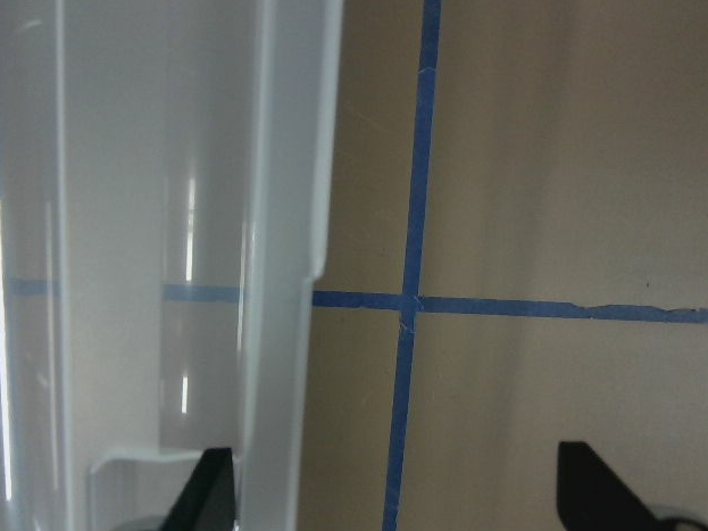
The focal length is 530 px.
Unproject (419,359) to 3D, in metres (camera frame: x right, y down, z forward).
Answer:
(0.041, 0.059, 0.332)

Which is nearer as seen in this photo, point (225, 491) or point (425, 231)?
point (225, 491)

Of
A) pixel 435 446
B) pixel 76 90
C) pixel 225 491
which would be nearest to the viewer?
pixel 225 491

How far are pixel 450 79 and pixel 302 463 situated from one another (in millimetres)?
253

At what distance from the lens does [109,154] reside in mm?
297

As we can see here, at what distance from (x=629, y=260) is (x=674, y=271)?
0.031 metres

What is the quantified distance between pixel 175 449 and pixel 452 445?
6.99 inches

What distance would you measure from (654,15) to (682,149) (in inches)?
3.10

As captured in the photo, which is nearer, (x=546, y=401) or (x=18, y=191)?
(x=18, y=191)

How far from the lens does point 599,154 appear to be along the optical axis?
31.2cm

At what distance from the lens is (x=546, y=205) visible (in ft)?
1.037

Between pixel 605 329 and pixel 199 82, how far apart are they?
0.285 m

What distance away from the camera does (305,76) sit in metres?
0.294

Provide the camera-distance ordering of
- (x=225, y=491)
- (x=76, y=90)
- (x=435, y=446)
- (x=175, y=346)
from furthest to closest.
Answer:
(x=435, y=446)
(x=175, y=346)
(x=76, y=90)
(x=225, y=491)

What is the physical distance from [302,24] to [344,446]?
0.255 m

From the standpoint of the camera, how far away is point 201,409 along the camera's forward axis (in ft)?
1.085

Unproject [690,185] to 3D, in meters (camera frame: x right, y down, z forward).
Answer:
(0.203, -0.048, 0.318)

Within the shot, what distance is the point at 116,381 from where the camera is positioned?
1.063 feet

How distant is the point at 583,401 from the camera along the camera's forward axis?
1.126 ft

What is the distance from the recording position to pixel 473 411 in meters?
0.341

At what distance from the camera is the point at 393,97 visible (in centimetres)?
29.9

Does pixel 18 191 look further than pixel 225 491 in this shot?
Yes

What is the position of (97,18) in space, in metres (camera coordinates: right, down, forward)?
(-0.138, -0.132, 0.282)
